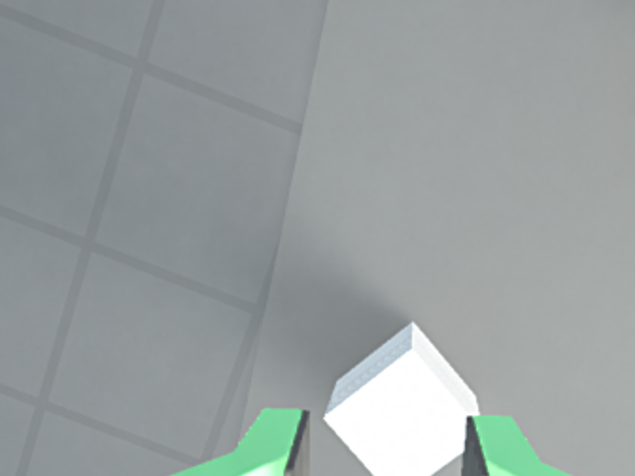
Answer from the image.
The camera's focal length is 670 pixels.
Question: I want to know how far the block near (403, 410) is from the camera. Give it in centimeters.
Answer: 16.9 cm.

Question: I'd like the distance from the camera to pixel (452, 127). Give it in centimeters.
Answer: 18.8 cm.

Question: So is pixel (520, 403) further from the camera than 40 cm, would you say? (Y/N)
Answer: N.

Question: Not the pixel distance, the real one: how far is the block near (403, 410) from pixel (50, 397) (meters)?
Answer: 0.116 m.

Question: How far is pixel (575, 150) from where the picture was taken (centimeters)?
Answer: 18.3 cm.

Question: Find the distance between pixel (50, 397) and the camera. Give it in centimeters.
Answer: 21.6 cm.

